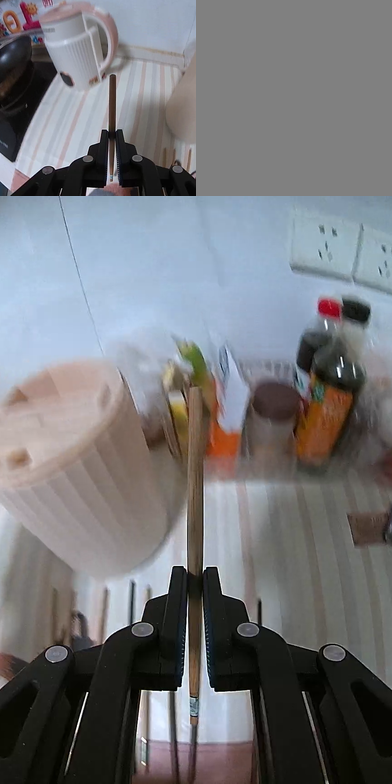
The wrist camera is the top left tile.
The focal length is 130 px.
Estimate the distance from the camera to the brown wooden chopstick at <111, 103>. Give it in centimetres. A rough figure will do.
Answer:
13
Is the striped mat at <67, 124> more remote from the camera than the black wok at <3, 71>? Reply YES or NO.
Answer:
NO
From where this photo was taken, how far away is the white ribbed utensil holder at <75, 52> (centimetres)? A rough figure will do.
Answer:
29
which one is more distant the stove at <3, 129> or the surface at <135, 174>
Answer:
stove at <3, 129>
